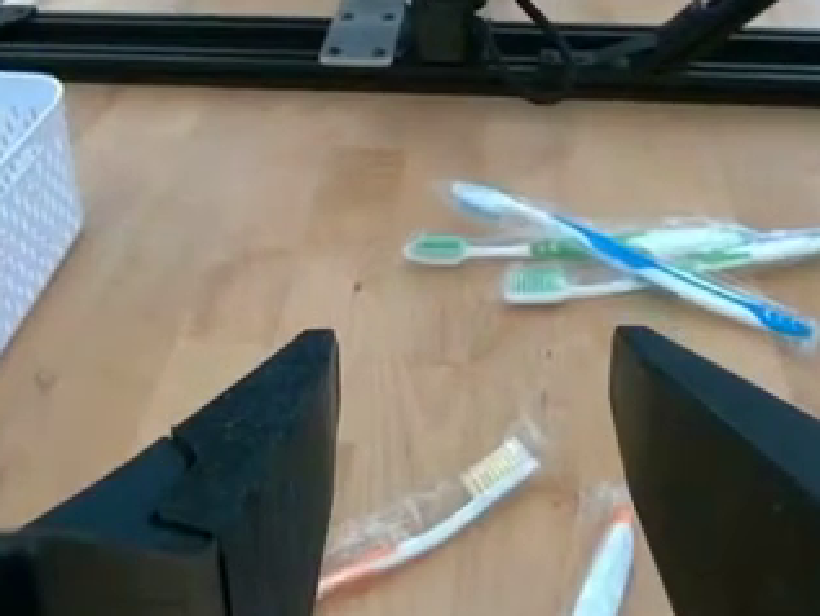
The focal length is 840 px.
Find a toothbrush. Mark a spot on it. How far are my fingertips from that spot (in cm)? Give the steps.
Where the fingertips would meet: at (470, 356), depth ≈ 11.0 cm
Toothbrush: at (479, 200), depth ≈ 46.7 cm
Forward = object depth - fingertip depth = 46.7 - 11.0 = 35.7 cm
Right of the fingertips ≈ 3.8 cm
Down from the fingertips ≈ -2.4 cm
Distance = √(forward² + right² + down²) = √(35.7² + 3.8² + (-2.4)²) = 36.0 cm
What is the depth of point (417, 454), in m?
0.344
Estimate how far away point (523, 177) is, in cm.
49.1
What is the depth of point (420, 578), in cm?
30.3
